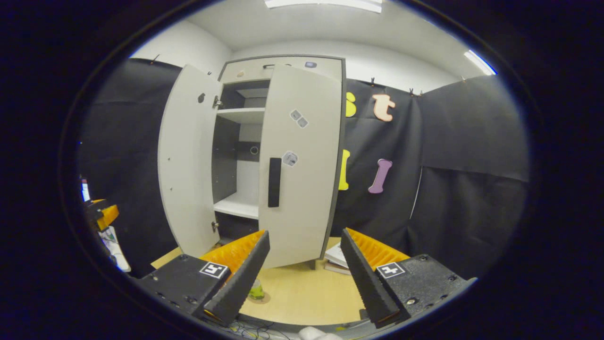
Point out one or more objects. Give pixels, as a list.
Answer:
- bottle [255,290]
- bench [312,298]

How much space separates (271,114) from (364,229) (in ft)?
3.74

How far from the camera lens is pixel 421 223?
2.729 feet

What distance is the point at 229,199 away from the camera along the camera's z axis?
682 millimetres

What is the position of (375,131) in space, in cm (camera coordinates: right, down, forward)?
(51.7, -33.2, 95.0)

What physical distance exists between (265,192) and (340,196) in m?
0.71

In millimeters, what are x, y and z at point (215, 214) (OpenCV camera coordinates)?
(-410, 218, 606)

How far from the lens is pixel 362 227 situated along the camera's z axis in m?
1.08

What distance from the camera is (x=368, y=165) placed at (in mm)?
997

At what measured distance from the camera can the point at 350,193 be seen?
1035mm

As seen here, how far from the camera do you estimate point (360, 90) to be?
94.8cm

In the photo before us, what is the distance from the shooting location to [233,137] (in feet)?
2.24

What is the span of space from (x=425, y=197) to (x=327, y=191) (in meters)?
0.91

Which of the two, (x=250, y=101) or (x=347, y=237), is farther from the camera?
(x=250, y=101)

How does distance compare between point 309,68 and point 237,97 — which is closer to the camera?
point 309,68

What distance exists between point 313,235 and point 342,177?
58.6 centimetres

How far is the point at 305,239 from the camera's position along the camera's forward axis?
53.2cm
